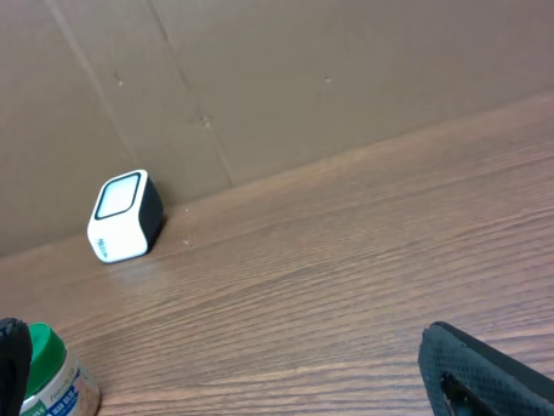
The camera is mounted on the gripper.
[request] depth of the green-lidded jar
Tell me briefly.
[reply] Looks like 12.3 inches.
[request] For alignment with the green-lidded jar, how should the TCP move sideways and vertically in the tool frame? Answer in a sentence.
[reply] That's 5.4 inches to the left and 7.9 inches down.
